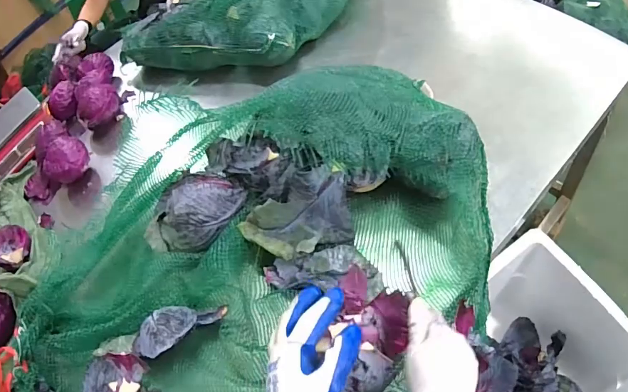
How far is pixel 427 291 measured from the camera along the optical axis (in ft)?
1.818

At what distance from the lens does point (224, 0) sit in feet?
3.018

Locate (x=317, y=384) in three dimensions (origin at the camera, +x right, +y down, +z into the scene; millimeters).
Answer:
(1, 167, 366)

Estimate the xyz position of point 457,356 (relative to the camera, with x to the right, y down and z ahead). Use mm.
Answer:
(139, 154, 387)

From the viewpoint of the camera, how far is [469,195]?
1.789 feet

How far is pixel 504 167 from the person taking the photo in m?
0.673

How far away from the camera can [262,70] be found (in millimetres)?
977

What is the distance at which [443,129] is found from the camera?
0.563 metres

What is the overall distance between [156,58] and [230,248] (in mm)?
684

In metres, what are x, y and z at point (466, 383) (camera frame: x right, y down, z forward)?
(0.147, 0.179, 0.376)

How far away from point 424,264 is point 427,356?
21.6 centimetres

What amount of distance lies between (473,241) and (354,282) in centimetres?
17.7

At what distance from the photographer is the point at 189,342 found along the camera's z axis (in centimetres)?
56.6

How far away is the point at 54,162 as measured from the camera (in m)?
0.809

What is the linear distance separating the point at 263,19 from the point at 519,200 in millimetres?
622

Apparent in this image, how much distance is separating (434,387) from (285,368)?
0.140 meters

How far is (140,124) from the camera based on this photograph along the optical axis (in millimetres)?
971
